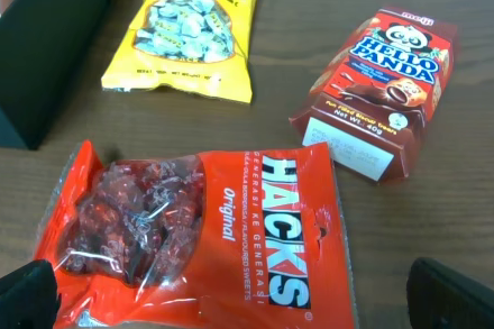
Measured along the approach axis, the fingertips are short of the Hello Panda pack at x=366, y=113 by 14 centimeters.
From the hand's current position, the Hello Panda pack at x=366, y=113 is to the right.
